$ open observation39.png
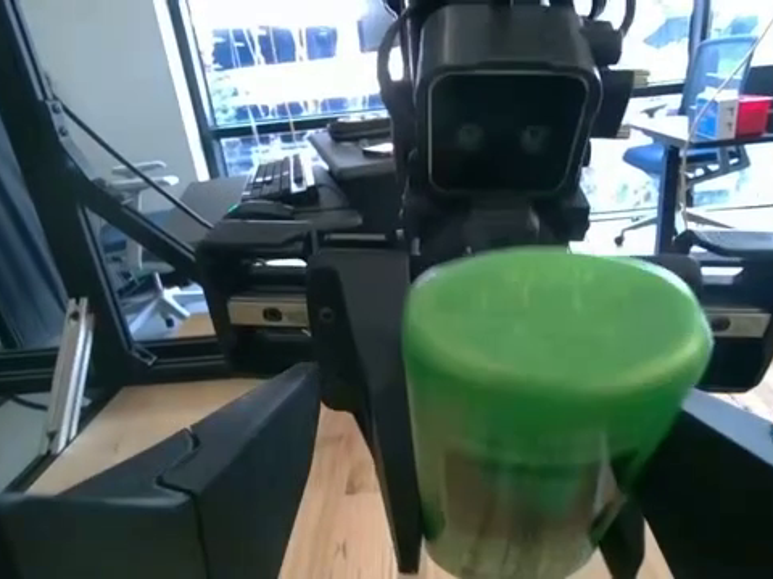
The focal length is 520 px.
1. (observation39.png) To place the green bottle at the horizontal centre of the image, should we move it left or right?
left
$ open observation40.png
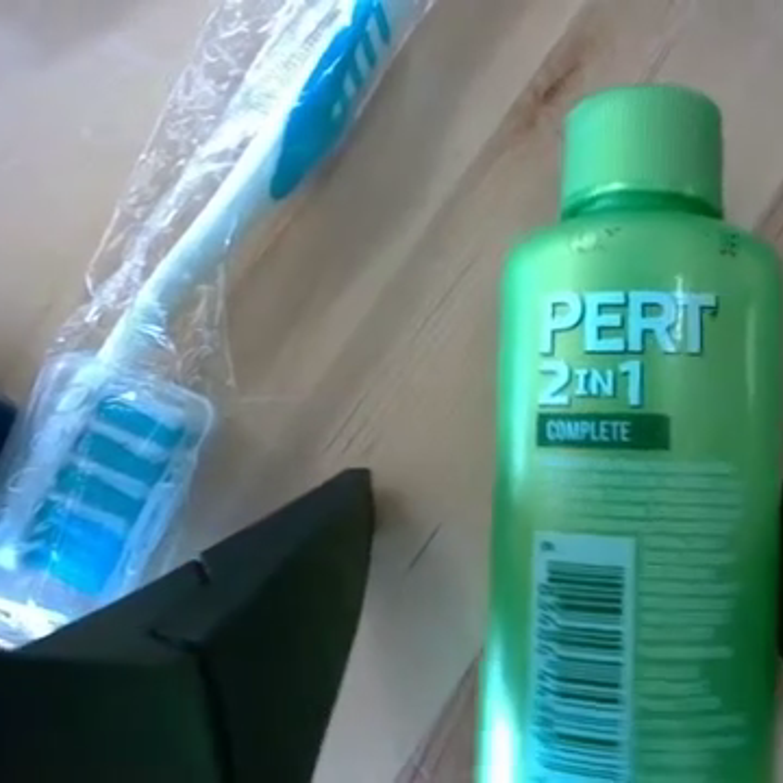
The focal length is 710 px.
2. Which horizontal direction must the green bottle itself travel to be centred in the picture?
left
